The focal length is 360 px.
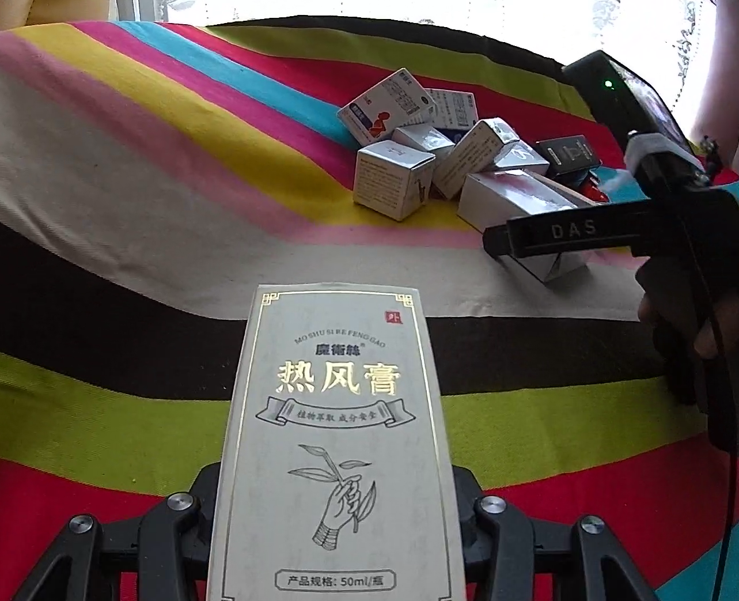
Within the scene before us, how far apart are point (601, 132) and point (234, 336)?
1.508ft

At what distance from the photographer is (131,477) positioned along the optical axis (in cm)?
9.4

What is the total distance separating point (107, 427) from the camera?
0.10 metres

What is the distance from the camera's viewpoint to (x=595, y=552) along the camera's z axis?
56mm

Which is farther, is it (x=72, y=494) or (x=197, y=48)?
(x=197, y=48)

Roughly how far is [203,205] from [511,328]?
16.2 cm

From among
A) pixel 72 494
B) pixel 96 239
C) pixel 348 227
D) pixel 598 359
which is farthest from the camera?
pixel 348 227

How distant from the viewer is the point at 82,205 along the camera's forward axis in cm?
10.4

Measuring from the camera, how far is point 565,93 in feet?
1.06

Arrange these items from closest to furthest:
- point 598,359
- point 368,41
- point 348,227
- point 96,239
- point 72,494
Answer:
point 72,494 < point 96,239 < point 598,359 < point 348,227 < point 368,41

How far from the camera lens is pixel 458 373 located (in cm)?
14.4

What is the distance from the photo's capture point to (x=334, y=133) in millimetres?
256

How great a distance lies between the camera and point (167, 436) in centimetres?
10.9

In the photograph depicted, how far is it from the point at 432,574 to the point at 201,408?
0.332ft

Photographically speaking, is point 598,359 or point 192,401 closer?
point 192,401

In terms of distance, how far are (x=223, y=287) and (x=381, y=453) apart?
0.384 ft

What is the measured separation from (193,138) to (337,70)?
0.21 metres

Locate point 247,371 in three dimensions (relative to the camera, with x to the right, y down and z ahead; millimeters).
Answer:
(-34, 20, 94)

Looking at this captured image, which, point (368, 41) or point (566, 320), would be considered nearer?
point (566, 320)

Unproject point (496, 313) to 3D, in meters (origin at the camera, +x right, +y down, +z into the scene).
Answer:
(0.064, 0.006, 0.172)

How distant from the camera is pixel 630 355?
16.1cm

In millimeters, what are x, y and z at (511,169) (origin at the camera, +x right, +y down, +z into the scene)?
(109, -101, 244)

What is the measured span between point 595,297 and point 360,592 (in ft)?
0.69
